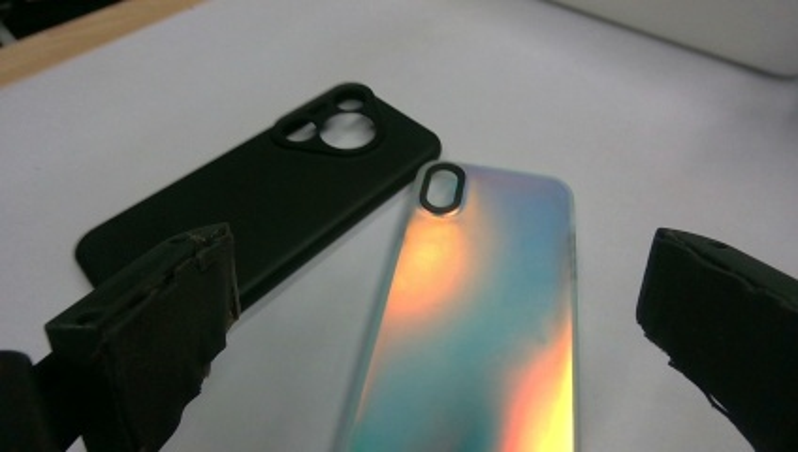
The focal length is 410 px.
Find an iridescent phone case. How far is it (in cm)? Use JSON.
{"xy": [463, 388], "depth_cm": 14.7}
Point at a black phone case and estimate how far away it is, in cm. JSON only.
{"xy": [288, 187], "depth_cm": 19.1}
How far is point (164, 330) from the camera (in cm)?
6.3
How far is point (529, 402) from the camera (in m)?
0.144
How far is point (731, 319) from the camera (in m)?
0.065
